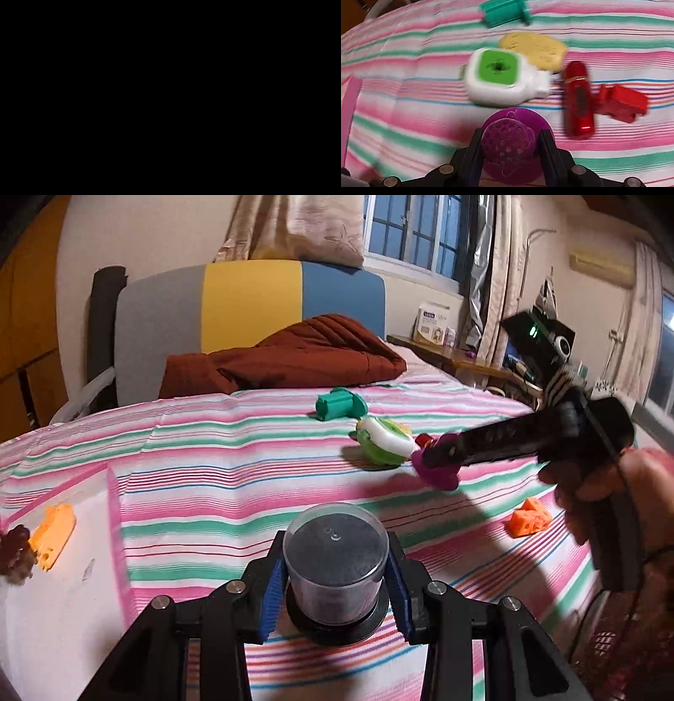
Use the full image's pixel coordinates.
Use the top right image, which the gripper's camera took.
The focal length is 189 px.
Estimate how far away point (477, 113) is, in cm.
18.8
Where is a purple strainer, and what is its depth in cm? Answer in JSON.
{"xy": [513, 147], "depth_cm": 10.0}
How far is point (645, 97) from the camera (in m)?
0.128
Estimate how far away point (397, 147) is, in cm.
18.7
